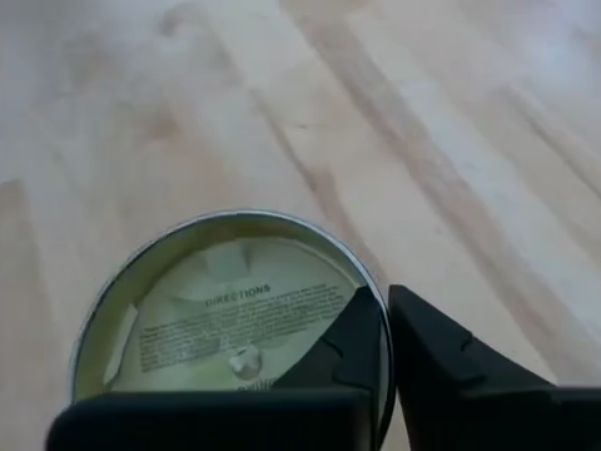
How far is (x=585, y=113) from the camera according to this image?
202 millimetres

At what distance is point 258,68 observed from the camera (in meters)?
0.257

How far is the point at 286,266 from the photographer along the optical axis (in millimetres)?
117

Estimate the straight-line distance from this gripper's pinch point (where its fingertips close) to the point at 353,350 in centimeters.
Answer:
4.1

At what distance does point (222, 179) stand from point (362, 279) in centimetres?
14.0

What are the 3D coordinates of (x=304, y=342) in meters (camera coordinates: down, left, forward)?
(0.032, -0.001, 0.110)

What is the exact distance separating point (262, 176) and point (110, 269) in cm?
9.1

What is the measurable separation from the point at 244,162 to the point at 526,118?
156mm

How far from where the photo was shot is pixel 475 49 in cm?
23.4

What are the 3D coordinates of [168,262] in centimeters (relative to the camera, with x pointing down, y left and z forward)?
(1.1, 3.8, 12.2)

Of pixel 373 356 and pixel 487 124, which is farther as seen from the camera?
pixel 487 124

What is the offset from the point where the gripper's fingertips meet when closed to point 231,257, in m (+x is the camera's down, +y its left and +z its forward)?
(-0.011, 0.041, 0.012)

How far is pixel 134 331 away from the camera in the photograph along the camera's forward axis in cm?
12.0

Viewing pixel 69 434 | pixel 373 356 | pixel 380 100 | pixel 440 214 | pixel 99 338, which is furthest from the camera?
pixel 380 100

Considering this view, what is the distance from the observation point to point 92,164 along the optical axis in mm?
248

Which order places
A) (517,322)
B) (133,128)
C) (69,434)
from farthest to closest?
1. (133,128)
2. (517,322)
3. (69,434)

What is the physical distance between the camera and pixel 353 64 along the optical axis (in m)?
0.245

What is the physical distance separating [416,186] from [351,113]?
59mm

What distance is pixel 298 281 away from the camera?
115 millimetres

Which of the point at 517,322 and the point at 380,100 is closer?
the point at 517,322

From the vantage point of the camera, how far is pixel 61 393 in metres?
0.193

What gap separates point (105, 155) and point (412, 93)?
0.600 feet

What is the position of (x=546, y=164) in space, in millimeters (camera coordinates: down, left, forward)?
(-31, -125, 195)

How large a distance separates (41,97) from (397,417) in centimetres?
28.9

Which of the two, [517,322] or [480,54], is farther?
[480,54]

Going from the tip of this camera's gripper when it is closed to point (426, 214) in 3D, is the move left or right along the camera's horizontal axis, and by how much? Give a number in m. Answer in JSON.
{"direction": "right", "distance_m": 0.041}

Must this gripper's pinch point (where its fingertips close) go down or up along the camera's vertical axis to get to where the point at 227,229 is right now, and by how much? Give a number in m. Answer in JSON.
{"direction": "up", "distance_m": 0.019}
